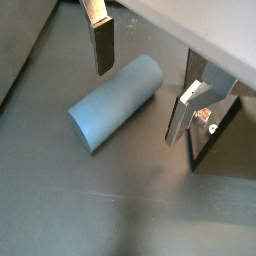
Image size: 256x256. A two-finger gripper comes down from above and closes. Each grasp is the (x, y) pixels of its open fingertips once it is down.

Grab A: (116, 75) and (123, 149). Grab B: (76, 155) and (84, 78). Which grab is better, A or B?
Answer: A

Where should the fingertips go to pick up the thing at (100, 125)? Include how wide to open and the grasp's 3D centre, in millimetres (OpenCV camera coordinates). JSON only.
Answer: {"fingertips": [[94, 86], [138, 141]], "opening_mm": 74, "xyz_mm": [-11, -14, 171]}

